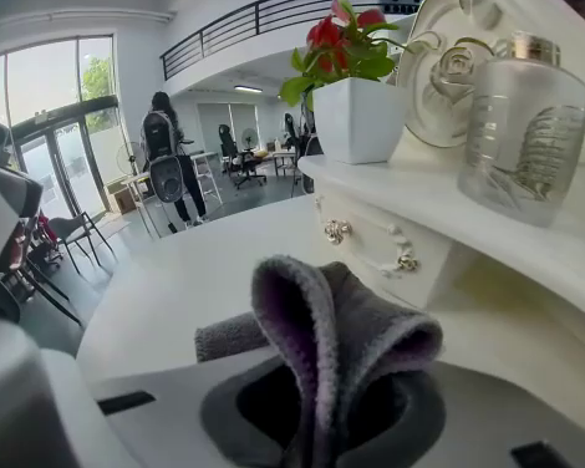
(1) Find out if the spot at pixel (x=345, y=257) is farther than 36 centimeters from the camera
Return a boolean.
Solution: False
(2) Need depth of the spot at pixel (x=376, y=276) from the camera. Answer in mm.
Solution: 144 millimeters
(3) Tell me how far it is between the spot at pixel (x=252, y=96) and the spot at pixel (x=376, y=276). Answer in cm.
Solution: 551.8 centimeters
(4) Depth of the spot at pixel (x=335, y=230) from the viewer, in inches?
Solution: 6.1 inches
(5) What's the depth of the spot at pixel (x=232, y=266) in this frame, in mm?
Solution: 206 millimeters
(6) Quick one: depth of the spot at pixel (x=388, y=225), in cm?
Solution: 11.7 centimeters
